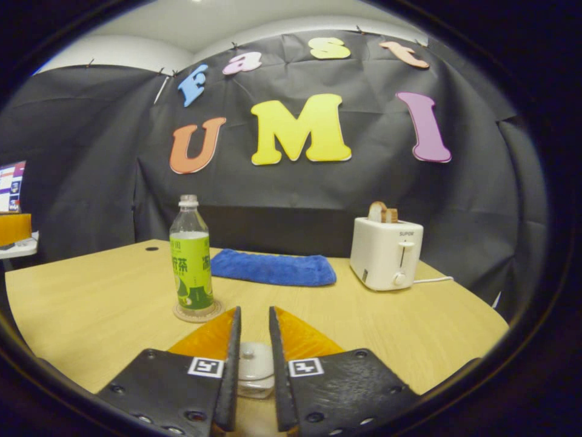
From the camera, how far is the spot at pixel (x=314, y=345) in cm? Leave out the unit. 7.5
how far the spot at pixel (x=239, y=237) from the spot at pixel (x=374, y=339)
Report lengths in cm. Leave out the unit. 58.9
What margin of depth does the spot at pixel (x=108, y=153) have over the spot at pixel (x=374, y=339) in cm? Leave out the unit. 43.1
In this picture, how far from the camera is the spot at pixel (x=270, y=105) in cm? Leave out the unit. 65.6
